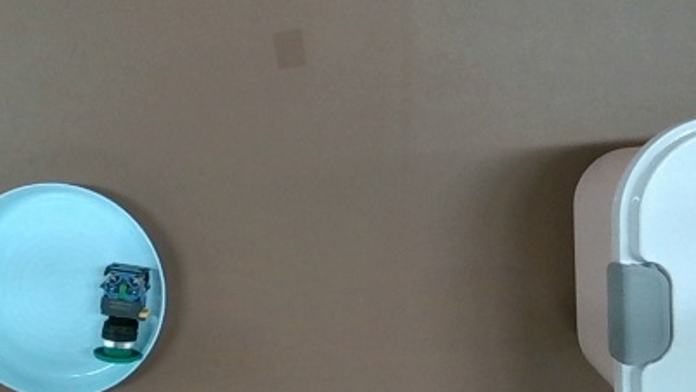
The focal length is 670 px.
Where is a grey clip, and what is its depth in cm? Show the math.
Location: (639, 288)
Edge pixels: (639, 264), (639, 365)
Size in the image = 365 - 264 = 101 px
Physical size ≈ 6.3 cm
Depth = focal length · physical size / size in the image = 670 · 6.3 / 101 = 41.8 cm
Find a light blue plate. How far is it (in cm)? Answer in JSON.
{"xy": [32, 254], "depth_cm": 57.2}
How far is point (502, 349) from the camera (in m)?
0.579
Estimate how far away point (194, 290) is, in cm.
57.5
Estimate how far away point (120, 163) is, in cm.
56.3
